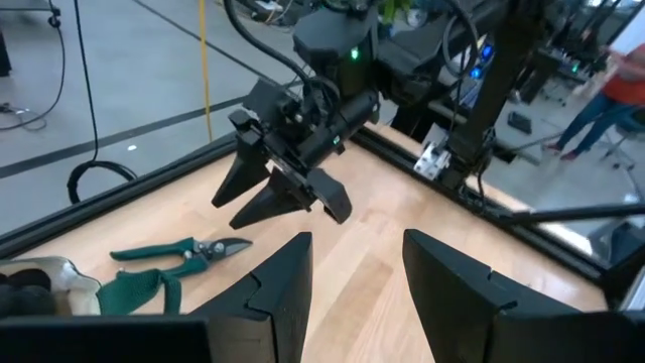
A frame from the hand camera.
Q: Which of the two, the bag seen at (75, 289) or the surface at (589, 188), is further from the camera?
A: the surface at (589, 188)
Q: What distance is the surface at (74, 147) from the camera at?
A: 165.5 centimeters
Q: How far away does the surface at (26, 281) sit from the point where this was shot?
A: 20.4 centimeters
Q: From where this photo was taken, how far away is the surface at (100, 95)?
A: 206.7 centimeters
Q: Can you measure the surface at (100, 95) to the bag seen at (75, 289)?
A: 233.4 centimeters
